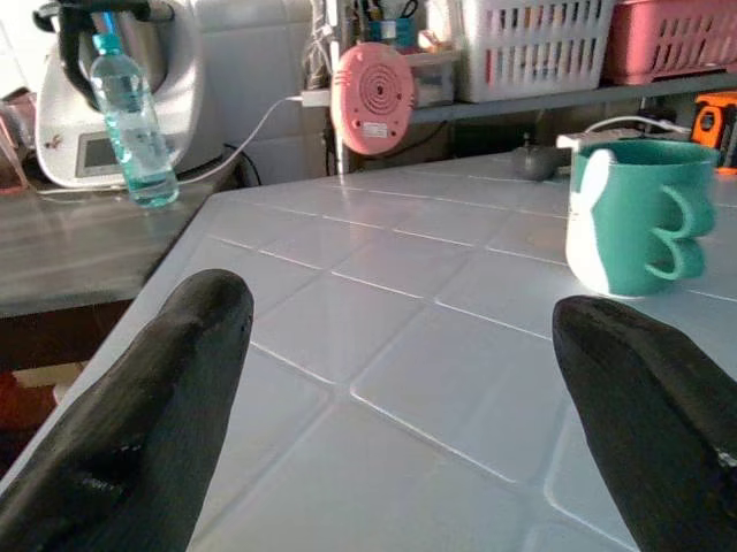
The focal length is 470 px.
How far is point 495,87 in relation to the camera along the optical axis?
73.9cm

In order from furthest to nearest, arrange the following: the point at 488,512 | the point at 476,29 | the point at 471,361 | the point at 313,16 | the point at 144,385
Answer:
the point at 313,16 > the point at 476,29 > the point at 471,361 > the point at 488,512 > the point at 144,385

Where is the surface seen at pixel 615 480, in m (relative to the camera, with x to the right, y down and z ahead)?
(0.042, 0.035, 0.079)

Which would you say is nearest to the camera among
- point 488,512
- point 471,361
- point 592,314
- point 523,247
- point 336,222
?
point 592,314

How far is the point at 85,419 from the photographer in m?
0.06

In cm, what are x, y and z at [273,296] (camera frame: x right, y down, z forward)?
(-8.1, 1.7, 38.4)

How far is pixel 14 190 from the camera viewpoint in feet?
3.01

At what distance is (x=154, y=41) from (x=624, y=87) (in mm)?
805

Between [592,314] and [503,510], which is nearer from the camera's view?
[592,314]

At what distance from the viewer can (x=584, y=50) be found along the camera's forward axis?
72.7 cm

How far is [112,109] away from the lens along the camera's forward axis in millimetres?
630

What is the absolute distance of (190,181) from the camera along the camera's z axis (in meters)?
0.79

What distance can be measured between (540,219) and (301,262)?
24.9 centimetres

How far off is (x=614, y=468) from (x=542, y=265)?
327mm

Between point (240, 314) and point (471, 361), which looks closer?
point (240, 314)

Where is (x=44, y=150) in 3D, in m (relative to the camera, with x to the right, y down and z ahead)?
(-0.571, -0.220, 0.811)

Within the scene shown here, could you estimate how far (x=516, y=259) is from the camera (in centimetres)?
40.2

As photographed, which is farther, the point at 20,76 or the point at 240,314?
the point at 20,76

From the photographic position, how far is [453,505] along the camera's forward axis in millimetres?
194

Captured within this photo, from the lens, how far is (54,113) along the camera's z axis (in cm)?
83.3

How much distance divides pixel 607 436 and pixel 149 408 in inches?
2.90

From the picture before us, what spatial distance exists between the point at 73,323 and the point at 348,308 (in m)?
0.31

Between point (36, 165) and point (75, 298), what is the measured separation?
0.69 metres
